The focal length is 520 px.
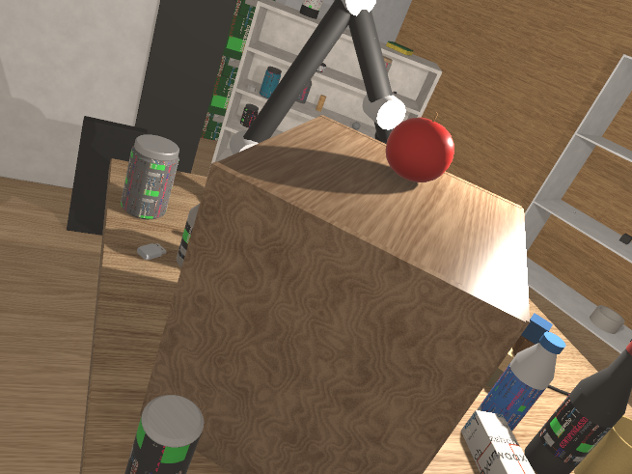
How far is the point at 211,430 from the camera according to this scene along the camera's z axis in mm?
555

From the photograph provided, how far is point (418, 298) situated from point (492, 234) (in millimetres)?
160

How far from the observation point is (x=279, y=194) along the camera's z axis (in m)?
0.437

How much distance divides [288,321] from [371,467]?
16.2cm

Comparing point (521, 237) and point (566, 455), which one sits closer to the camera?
point (521, 237)

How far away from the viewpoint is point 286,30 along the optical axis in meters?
2.585

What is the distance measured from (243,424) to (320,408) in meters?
0.094

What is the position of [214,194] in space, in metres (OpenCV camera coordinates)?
(-0.088, -0.037, 0.451)

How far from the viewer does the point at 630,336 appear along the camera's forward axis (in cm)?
186.3

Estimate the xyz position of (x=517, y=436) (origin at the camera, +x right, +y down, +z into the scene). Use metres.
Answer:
(0.298, 0.296, 0.794)

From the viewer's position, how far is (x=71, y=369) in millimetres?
1556

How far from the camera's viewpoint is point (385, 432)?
479mm

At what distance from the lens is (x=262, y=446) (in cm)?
53.7

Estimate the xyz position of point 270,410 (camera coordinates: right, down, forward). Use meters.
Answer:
(-0.045, 0.171, 0.517)

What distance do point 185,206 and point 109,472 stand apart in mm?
585

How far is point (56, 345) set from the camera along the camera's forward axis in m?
1.609

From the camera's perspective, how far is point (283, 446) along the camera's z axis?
528 mm

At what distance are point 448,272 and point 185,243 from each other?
0.512 m

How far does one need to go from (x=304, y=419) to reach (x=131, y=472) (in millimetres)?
161
